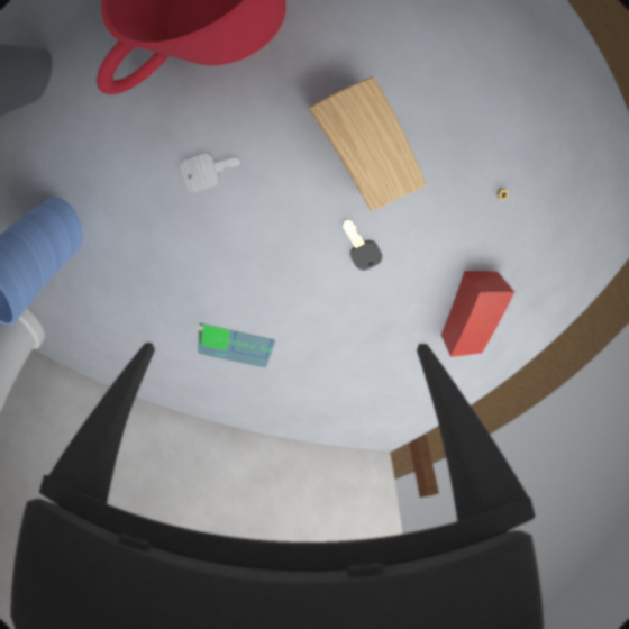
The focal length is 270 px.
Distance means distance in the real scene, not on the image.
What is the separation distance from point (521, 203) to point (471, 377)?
283mm

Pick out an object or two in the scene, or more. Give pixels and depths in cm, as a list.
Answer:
- key [363, 249]: 21.7 cm
- mug [35, 254]: 12.8 cm
- nut [503, 196]: 18.0 cm
- card [234, 345]: 29.5 cm
- block [370, 143]: 12.9 cm

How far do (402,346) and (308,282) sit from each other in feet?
0.475

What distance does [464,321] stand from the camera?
242 millimetres

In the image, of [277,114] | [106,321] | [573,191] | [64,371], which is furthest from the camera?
[64,371]

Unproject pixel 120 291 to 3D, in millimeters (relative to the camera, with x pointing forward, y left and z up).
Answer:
(236, 205, 24)

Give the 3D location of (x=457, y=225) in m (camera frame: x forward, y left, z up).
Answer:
(0.204, -0.124, 0.077)

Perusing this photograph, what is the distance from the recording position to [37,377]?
0.292 m

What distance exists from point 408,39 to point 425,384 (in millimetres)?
405

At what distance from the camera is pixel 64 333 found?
0.276 metres

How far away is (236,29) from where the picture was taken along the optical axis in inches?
2.74

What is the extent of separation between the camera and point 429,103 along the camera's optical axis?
0.452ft

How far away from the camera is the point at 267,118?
147 mm

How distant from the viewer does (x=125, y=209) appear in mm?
179

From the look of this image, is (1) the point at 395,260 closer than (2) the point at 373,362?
Yes

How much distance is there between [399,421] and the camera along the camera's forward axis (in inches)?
18.09

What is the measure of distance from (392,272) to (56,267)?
309mm

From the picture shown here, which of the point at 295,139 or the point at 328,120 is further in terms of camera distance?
the point at 295,139
